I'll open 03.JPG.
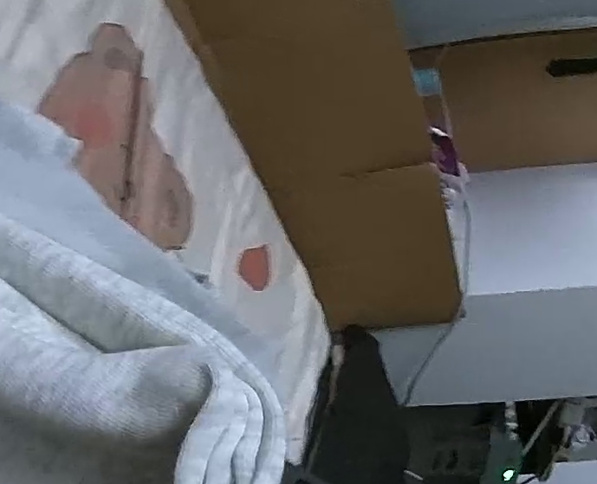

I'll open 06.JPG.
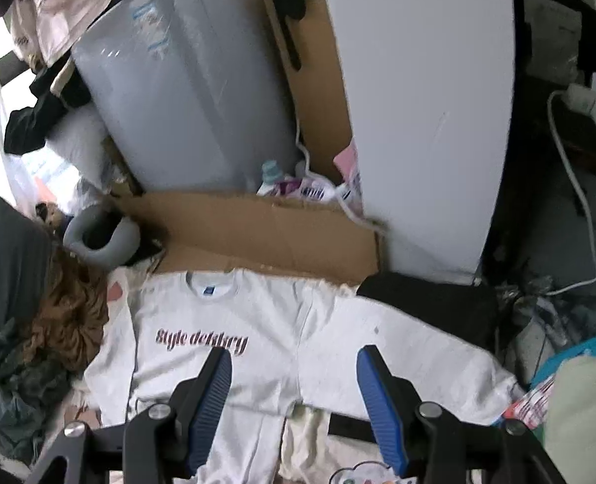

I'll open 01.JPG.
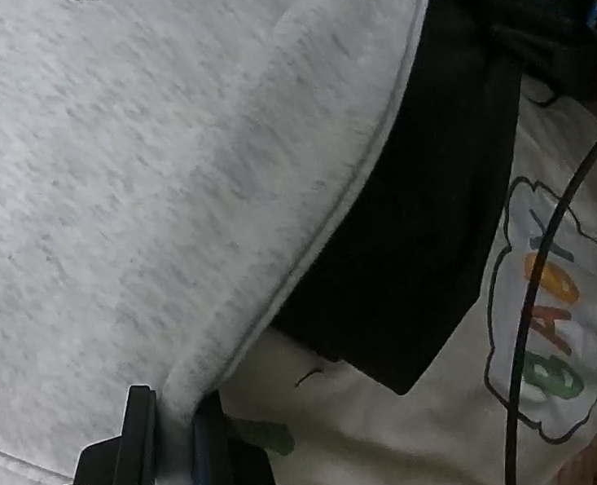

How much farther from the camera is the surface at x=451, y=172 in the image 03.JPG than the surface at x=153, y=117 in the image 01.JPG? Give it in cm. 48.9 cm
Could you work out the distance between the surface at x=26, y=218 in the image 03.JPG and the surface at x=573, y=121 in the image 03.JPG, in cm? approx. 83.8 cm
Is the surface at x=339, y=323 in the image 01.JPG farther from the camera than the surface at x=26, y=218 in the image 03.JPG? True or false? false
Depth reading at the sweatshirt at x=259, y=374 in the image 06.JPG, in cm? approx. 58.0 cm
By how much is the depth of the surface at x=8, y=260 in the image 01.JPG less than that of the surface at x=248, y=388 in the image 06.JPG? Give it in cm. 38.0 cm
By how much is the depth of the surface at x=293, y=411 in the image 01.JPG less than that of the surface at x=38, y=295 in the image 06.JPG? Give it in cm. 53.7 cm
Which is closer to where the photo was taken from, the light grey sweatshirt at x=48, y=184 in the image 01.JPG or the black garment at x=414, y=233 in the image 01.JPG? the light grey sweatshirt
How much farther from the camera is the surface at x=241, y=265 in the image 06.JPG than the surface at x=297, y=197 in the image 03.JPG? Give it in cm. 20.0 cm
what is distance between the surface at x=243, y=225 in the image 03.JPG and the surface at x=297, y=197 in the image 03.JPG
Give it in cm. approx. 11.7 cm
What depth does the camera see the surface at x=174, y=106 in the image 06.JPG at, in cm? approx. 62.3 cm
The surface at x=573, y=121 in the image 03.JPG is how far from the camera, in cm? approx. 80.3 cm
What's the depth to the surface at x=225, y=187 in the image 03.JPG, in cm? approx. 53.0 cm
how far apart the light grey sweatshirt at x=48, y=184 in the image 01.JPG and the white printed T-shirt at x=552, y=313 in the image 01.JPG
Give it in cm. approx. 29.8 cm
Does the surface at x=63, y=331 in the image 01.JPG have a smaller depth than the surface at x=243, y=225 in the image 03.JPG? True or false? true
